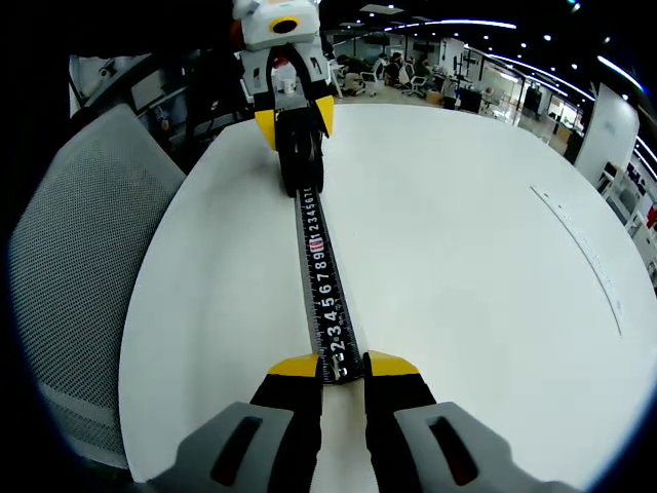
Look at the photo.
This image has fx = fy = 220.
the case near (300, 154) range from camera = 195 mm.
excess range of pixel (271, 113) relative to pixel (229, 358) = 64 mm.
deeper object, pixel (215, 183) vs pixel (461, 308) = Pixel (215, 183).
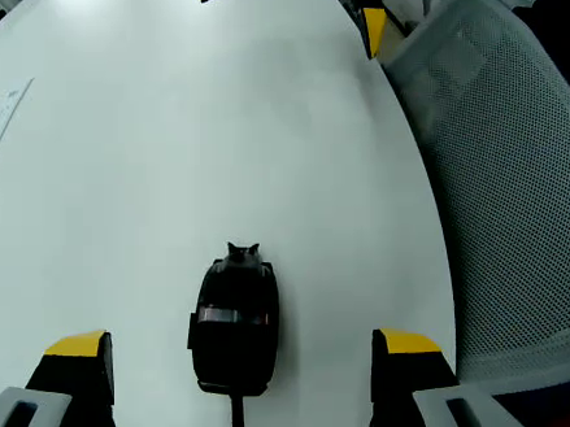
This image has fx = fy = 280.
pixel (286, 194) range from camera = 250 mm.
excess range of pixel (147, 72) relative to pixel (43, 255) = 104 mm.
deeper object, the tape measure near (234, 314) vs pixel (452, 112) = Pixel (452, 112).
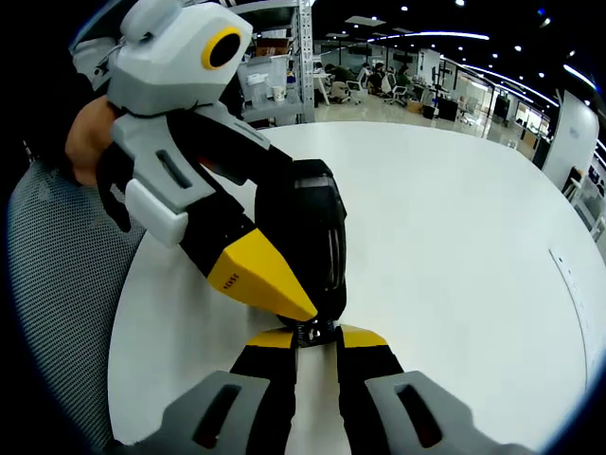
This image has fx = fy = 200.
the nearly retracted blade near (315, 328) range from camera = 113 mm.
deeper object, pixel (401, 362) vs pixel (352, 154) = Pixel (352, 154).
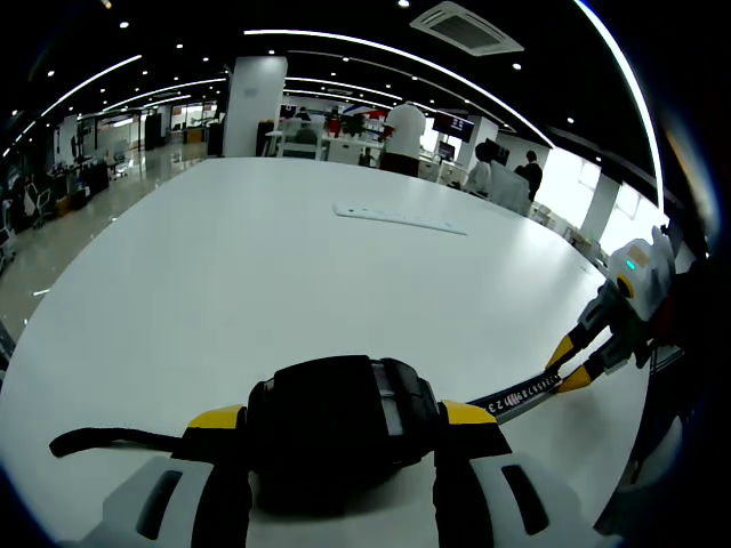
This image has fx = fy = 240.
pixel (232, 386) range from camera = 144 mm.
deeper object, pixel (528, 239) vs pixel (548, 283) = Pixel (528, 239).
